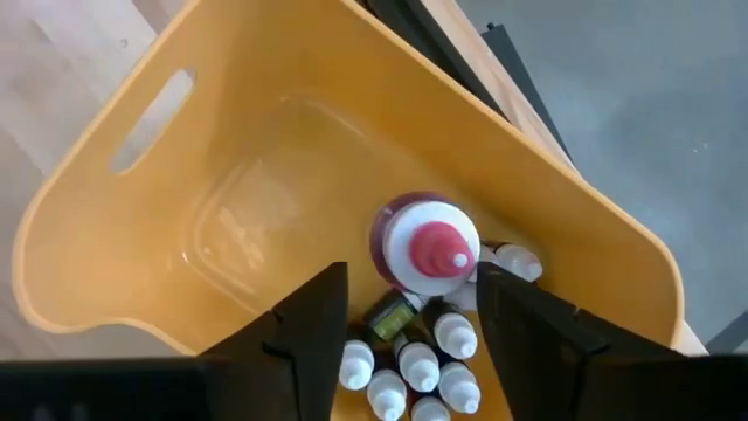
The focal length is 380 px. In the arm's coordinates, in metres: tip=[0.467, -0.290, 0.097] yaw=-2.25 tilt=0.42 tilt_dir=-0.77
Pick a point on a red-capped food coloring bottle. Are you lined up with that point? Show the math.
Red-capped food coloring bottle: at (427, 247)
Going straight down, the gripper lands at: (416, 275)
Offset right in the image ≈ 0.002 m
Offset up in the image ≈ 0.008 m
Image right, in the arm's axes = (cos(yaw), sin(yaw)) = (cos(-2.25), sin(-2.25)) = (-0.628, -0.778)
Image up, in the arm's axes = (-sin(yaw), cos(yaw)) = (0.778, -0.628)
Move = offset right × image right + offset up × image up = 0.002 × (-0.628, -0.778) + 0.008 × (0.778, -0.628) = (0.005, -0.007) m
Goal = tip + move = (0.467, -0.290) + (0.005, -0.007) = (0.472, -0.297) m
Distance to move = √(0.005² + (-0.007)²) = 0.009 m
Lined up (within 0.02 m)? 0.009 < 0.02, so yes
